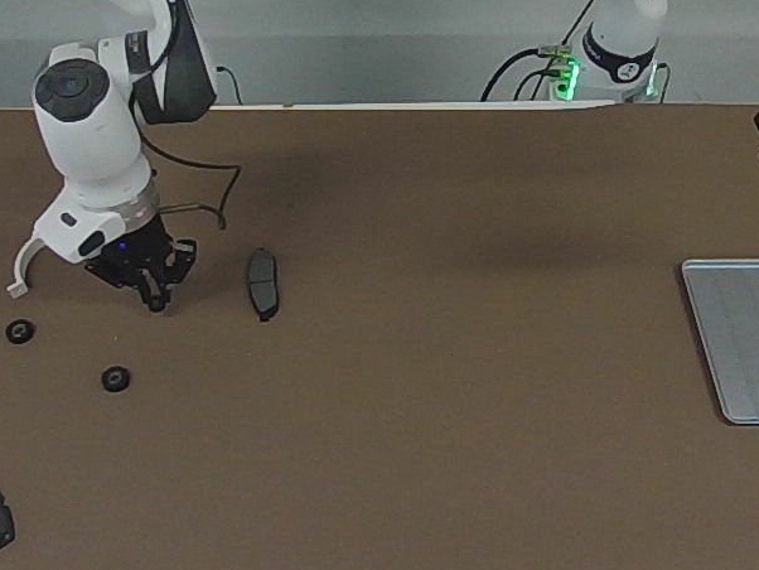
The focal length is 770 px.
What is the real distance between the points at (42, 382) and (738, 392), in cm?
85.5
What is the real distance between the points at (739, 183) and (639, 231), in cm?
18.8
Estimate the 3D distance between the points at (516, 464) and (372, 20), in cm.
128.7
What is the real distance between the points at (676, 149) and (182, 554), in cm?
90.1
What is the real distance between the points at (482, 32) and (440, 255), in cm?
102.5
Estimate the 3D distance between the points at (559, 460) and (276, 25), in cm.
133.6
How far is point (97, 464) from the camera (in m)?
0.893
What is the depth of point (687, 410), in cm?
94.3
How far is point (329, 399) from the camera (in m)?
0.946
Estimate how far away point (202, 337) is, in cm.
99.3
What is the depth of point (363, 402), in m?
0.943
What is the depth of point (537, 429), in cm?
92.8
